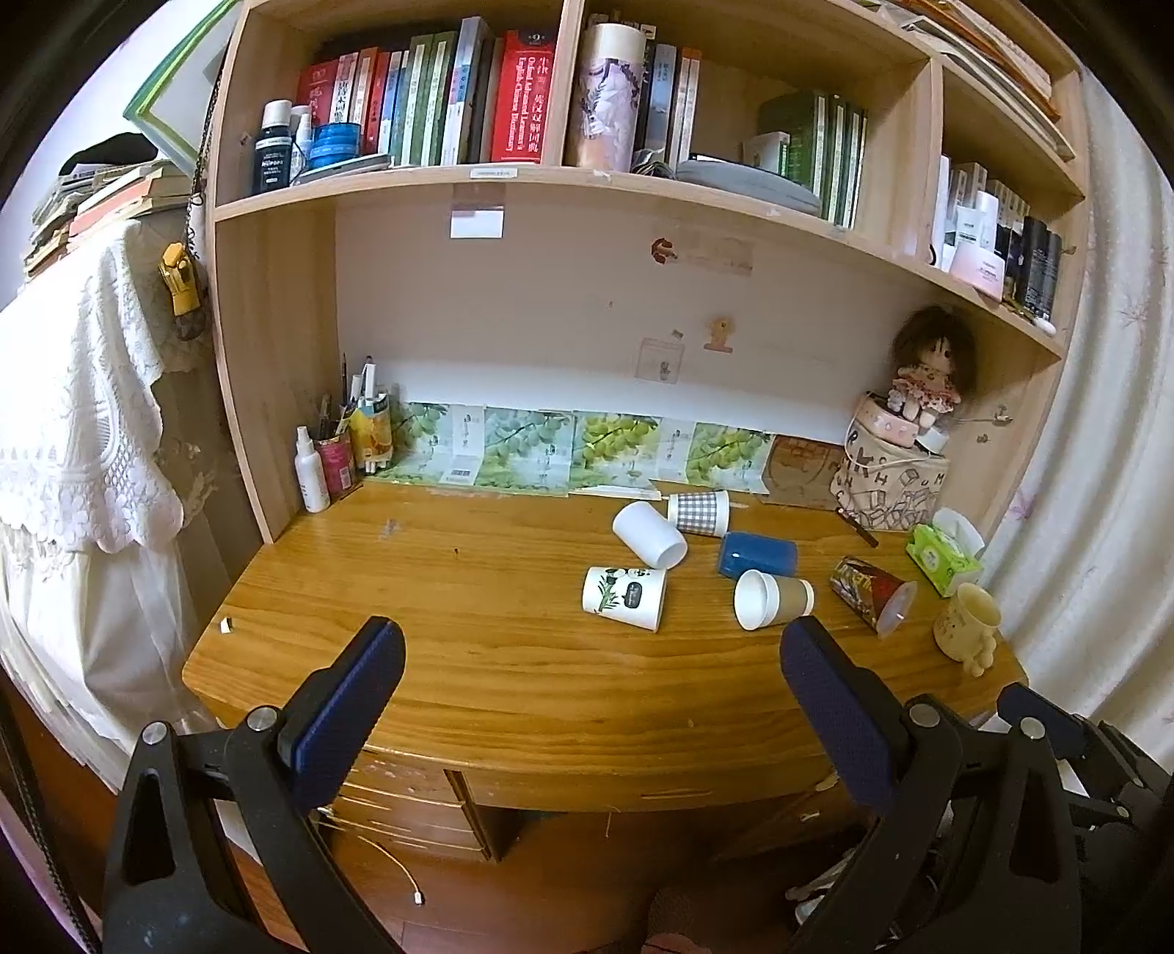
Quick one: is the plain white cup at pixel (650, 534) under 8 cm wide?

Yep.

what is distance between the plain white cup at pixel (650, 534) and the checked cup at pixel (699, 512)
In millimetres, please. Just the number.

96

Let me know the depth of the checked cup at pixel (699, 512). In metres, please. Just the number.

0.621

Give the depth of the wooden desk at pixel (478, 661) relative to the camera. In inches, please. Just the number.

17.0

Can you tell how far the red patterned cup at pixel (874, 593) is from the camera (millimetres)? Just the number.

485

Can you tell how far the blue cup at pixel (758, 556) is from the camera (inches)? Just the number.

21.5

